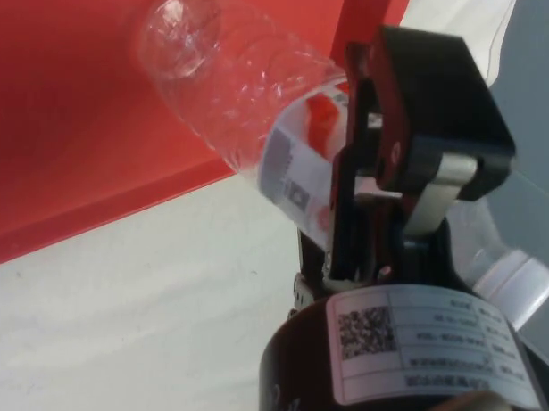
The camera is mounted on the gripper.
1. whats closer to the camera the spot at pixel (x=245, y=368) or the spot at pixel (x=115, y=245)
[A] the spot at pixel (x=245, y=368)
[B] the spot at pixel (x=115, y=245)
[B]
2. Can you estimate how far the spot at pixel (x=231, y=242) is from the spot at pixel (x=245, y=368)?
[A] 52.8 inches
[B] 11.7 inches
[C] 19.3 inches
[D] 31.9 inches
[B]
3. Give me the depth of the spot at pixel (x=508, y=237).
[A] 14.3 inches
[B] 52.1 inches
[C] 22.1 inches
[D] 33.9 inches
[B]
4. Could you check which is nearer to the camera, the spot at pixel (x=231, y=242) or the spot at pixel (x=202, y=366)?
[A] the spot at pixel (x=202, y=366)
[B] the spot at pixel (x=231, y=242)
[B]
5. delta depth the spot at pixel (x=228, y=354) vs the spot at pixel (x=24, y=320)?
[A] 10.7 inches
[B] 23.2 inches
[A]
